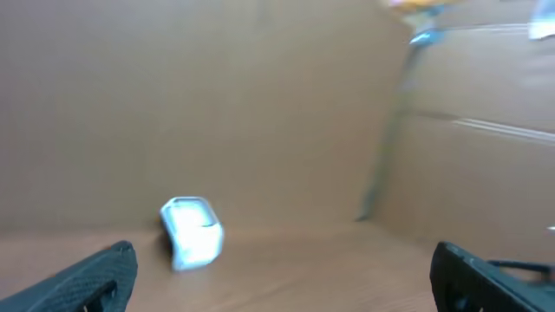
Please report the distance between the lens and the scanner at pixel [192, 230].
The distance from the camera to the scanner at pixel [192, 230] comes out to 51.4 cm.
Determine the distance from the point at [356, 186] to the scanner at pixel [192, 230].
From the point at [356, 186] to the scanner at pixel [192, 230] it is 63.2 cm.
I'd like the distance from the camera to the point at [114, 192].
Looking through the camera, the point at [114, 192] is about 58.1 cm away.
